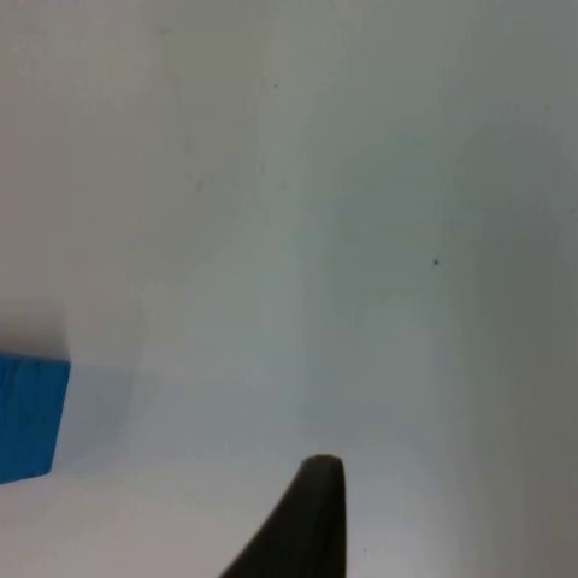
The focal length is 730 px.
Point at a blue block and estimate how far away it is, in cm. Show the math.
Pixel: (28, 384)
Edge pixels: (30, 358), (30, 477)
Apparent span = 477 − 358 = 119 px
Actual span ≈ 5.1 cm
Depth = focal length × actual span / apparent span = 730 × 5.1 / 119 = 31.3 cm
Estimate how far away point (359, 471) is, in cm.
31.9
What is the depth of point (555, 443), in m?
0.32
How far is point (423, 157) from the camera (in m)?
0.34
